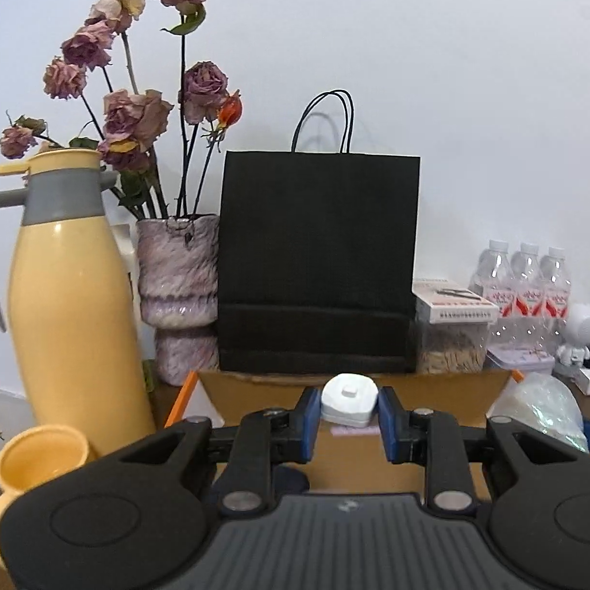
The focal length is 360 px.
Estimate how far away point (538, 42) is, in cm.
46.3
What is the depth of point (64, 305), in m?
0.229
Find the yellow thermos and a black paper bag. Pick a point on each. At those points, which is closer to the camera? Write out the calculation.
Yellow thermos: pixel (64, 301), depth ≈ 22.9 cm
Black paper bag: pixel (317, 262), depth ≈ 44.6 cm
Comparison: 22.9 < 44.6
Closer to the camera: yellow thermos
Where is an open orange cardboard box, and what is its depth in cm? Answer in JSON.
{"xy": [445, 385], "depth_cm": 34.6}
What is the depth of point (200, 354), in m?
0.481
